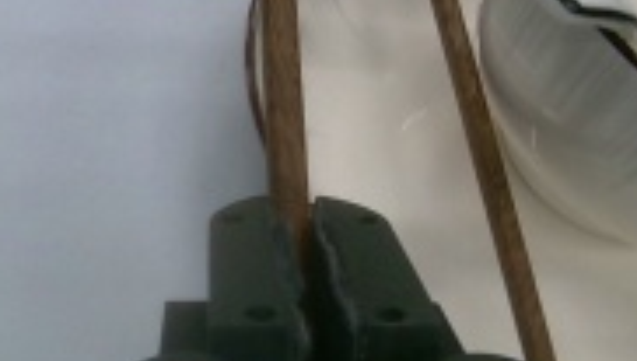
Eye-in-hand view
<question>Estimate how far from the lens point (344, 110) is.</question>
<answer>8.4 inches.</answer>
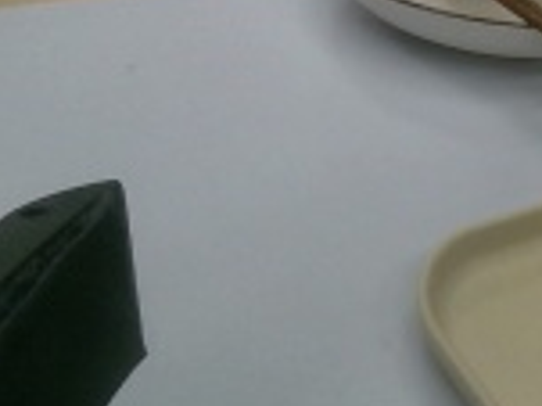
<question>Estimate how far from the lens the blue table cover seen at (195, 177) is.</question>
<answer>11.1 inches.</answer>
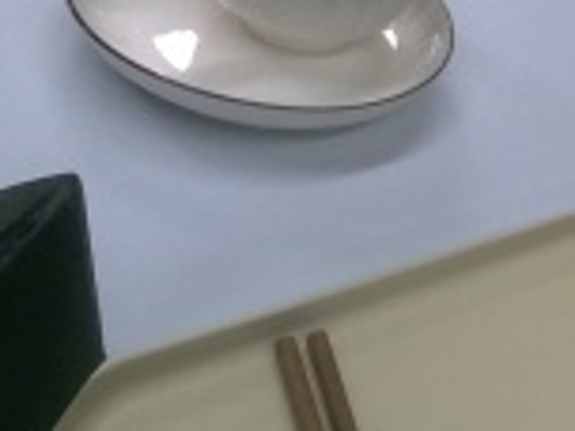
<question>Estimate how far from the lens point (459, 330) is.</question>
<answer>11.4 inches.</answer>
